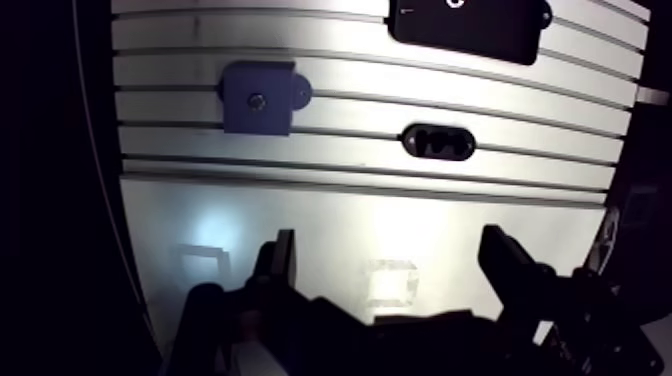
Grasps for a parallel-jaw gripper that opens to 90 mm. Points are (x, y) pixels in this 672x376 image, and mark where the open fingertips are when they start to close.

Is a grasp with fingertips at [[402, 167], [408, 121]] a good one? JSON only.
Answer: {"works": false, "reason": "slips"}

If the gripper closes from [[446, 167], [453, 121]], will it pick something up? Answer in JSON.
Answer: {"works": true}

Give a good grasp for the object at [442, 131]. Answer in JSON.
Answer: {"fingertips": [[438, 164], [442, 123]]}

